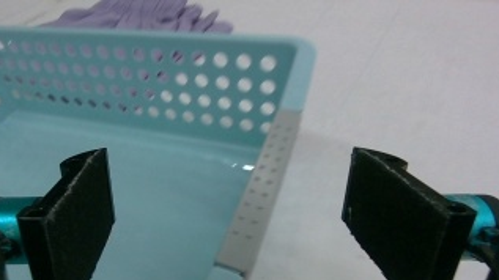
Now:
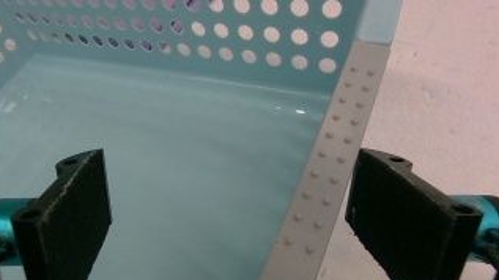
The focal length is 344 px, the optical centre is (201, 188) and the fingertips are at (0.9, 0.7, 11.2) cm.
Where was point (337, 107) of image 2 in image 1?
[267, 150]
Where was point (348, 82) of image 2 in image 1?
[274, 134]
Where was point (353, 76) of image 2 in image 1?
[278, 130]
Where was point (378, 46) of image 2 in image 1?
[294, 112]
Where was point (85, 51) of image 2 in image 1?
[64, 109]
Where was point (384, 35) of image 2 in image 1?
[297, 105]
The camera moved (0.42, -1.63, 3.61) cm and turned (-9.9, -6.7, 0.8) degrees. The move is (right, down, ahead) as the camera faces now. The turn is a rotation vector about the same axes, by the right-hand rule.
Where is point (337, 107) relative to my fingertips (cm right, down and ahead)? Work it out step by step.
Same point in image 1: (267, 150)
Lens distortion: small
Corrected for the turn = (267, 150) rotated by (9.9, 6.7, -0.8) degrees = (312, 85)
Disparity in x = 312 - 337 = -25 px
Pixels from centre = 312 - 201 = 111 px
Depth = (focal length * move right - pixels from centre * move ahead) / disparity = (344 * 0.42 - 111 * 3.61) / (-25) = (144.48 - 400.71) / (-25) = -256.23 / (-25) = 10.2 cm
Right of the camera = (x - centre x) * depth / focal length = (337 - 201) * 10.2 / 344 = 4.0 cm
Down from the camera = (y - centre y) * depth / focal length = (107 - 188) * 10.2 / 344 = -2.4 cm
From the fingertips = (right, down, depth) - fingertips = (4.0, -2.4, 10.2) - (0.9, 0.7, 11.2) = (3.1, -3.1, -1.0) cm
Between the fingers? no
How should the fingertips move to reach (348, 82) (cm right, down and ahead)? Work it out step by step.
Same point in image 1: (274, 134)
Lens distortion: small
Corrected for the turn = (274, 134) rotated by (9.9, 6.7, -0.8) degrees = (320, 66)
Disparity in x = 320 - 348 = -28 px
Pixels from centre = 320 - 201 = 119 px
Depth = (focal length * move right - pixels from centre * move ahead) / disparity = (344 * 0.42 - 119 * 3.61) / (-28) = (144.48 - 429.59) / (-28) = -285.11 / (-28) = 10.2 cm
Right of the camera = (x - centre x) * depth / focal length = (348 - 201) * 10.2 / 344 = 4.4 cm
Down from the camera = (y - centre y) * depth / focal length = (82 - 188) * 10.2 / 344 = -3.1 cm
From the fingertips = (right, down, depth) - fingertips = (4.4, -3.1, 10.2) - (0.9, 0.7, 11.2) = (3.5, -3.8, -1.0) cm
Between the fingers? no
